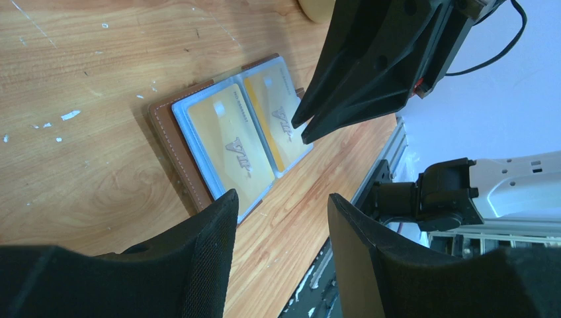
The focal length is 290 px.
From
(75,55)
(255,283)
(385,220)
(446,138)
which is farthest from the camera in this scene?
(446,138)

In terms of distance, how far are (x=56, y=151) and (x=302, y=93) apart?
212 mm

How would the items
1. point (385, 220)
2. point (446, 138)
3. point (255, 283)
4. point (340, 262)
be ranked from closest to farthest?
point (340, 262) < point (255, 283) < point (385, 220) < point (446, 138)

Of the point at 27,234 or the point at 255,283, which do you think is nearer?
the point at 27,234

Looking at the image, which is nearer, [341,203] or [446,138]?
[341,203]

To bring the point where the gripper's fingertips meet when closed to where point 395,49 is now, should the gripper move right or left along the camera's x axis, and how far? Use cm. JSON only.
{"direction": "right", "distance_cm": 5.9}

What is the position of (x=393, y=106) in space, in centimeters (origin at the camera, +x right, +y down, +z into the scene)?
(7.8, -4.0, 20.7)

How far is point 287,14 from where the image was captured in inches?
12.00

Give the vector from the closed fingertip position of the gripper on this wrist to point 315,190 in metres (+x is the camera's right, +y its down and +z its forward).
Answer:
(0.034, 0.014, 0.174)

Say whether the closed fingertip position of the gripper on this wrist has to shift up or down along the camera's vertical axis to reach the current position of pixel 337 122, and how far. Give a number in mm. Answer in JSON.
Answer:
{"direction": "up", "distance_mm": 47}

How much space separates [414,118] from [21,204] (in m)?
0.714

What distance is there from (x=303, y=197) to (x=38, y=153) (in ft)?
0.732

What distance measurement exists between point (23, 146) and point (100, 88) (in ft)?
0.147

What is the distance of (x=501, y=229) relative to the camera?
2.137 ft

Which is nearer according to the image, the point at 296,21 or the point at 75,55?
the point at 75,55

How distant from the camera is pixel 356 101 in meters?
0.194

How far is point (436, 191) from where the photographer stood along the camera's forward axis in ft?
1.236

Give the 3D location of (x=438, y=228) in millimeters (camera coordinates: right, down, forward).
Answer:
(207, 90, 383)

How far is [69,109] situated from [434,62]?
0.211 m

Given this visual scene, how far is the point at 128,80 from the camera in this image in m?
0.162

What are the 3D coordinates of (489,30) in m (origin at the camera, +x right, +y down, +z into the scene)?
(0.387, -0.250, 0.535)

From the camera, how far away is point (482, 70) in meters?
0.571

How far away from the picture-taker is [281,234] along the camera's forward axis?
0.879ft

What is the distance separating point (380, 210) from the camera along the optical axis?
1.432 ft

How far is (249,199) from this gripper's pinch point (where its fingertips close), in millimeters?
74

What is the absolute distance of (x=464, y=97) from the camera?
610 millimetres

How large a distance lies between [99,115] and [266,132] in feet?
0.402
